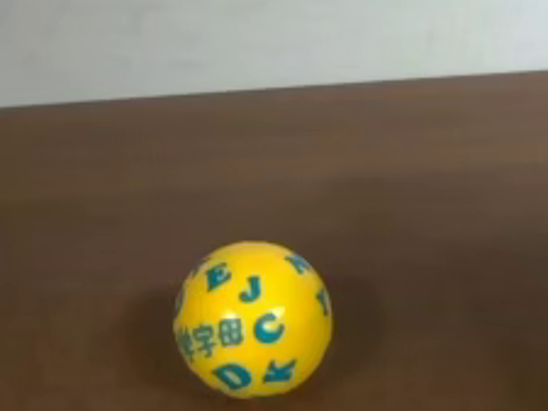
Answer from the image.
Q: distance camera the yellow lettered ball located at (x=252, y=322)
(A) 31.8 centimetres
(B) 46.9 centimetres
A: (A) 31.8 centimetres
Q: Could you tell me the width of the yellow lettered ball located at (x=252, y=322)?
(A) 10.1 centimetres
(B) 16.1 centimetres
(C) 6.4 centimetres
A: (C) 6.4 centimetres
